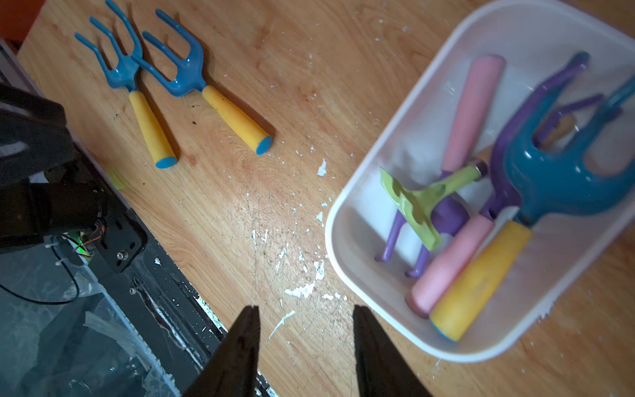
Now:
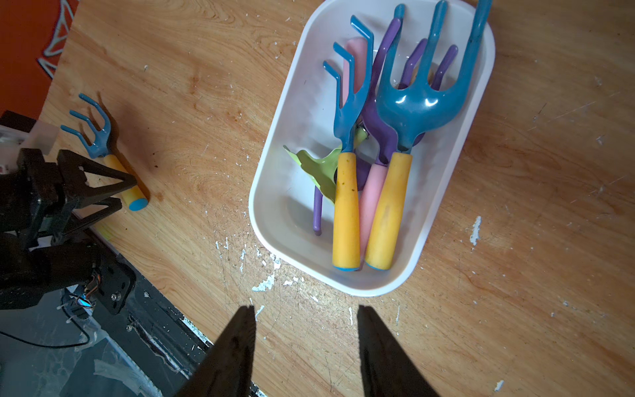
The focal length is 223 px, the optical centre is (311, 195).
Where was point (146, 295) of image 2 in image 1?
[157, 261]
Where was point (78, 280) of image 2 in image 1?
[80, 228]
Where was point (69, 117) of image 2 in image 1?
[84, 24]
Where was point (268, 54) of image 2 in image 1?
[367, 31]
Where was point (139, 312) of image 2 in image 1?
[146, 277]
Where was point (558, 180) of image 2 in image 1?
out of view
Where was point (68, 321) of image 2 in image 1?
[58, 263]
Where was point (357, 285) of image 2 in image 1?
[430, 341]
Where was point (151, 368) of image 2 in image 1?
[152, 337]
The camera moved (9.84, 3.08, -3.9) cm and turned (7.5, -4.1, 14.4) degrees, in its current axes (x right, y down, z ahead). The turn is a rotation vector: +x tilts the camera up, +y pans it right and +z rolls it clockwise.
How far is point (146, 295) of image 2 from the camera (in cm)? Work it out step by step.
Match in image 1: (157, 261)
Lens distortion: small
Without the rotation = (157, 261) rotated by (-7.5, 4.1, -14.4) degrees = (196, 326)
Shift in x = 196 - 146 = 50 px
Pixels from centre = 196 - 311 = -115 px
Depth = (focal length × move right - pixels from centre × move ahead) / shift = (223 × 9.84 - (-115) × (-3.9)) / 50 = (2194.32 - 448.5) / 50 = 1745.82 / 50 = 34.9 cm
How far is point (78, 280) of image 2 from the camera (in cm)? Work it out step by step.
Match in image 1: (80, 228)
Lens distortion: small
Without the rotation = (80, 228) rotated by (-7.5, 4.1, -14.4) degrees = (120, 309)
Shift in x = 120 - 78 = 42 px
Pixels from centre = 120 - 311 = -191 px
Depth = (focal length × move right - pixels from centre × move ahead) / shift = (223 × 9.84 - (-191) × (-3.9)) / 42 = (2194.32 - 744.9) / 42 = 1449.42 / 42 = 34.5 cm
